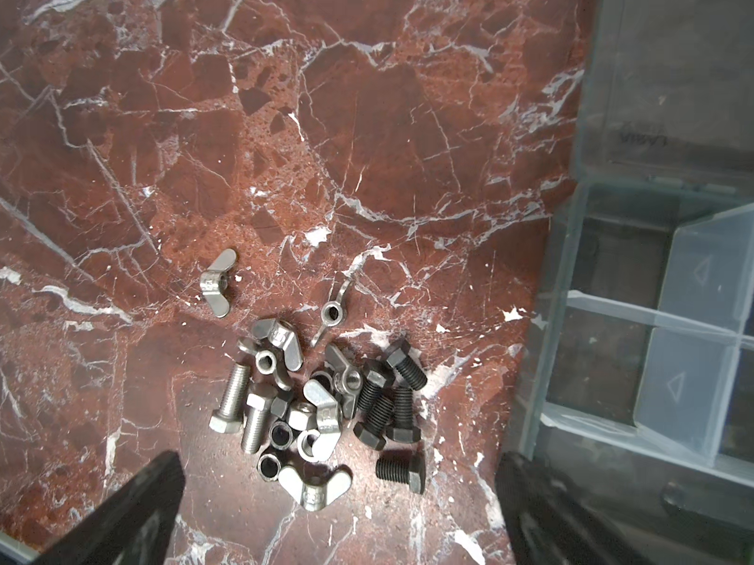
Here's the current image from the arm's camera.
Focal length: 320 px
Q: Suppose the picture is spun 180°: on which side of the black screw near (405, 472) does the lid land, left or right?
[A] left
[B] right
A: [A]
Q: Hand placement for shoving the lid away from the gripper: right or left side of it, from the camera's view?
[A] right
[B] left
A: [B]
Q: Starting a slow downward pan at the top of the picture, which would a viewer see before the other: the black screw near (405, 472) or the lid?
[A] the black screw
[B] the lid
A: [B]
